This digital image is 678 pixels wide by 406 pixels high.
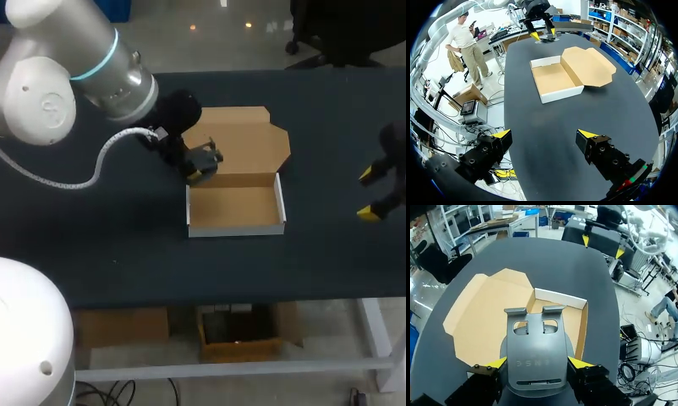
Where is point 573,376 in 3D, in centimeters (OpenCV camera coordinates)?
(2.7, 6.1, 8.1)

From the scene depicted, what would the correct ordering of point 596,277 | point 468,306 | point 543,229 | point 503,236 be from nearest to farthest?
point 468,306 → point 596,277 → point 503,236 → point 543,229

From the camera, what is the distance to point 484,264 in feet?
1.46

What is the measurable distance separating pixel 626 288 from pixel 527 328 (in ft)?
6.11

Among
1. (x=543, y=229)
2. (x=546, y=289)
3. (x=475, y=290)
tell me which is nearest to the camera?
(x=475, y=290)

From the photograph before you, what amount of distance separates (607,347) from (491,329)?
0.932 feet

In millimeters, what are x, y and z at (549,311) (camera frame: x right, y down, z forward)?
(7, 6, 119)

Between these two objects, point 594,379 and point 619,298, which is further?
point 619,298

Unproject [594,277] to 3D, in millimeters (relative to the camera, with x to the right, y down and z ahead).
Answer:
(192, -110, 393)

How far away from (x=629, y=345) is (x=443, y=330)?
1372 millimetres

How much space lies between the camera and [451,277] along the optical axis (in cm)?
100.3

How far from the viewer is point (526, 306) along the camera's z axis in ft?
0.86

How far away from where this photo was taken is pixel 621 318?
1161mm

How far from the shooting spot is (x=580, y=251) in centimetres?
51.4

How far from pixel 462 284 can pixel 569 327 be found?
0.45 m

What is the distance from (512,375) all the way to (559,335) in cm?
6.5

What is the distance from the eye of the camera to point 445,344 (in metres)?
0.23

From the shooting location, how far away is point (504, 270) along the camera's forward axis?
0.30 meters

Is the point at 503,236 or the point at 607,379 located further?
the point at 503,236

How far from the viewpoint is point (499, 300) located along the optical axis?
0.823ft

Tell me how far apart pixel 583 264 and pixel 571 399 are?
1.575 ft

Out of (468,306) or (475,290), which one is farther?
(475,290)

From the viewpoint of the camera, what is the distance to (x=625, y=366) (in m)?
0.74
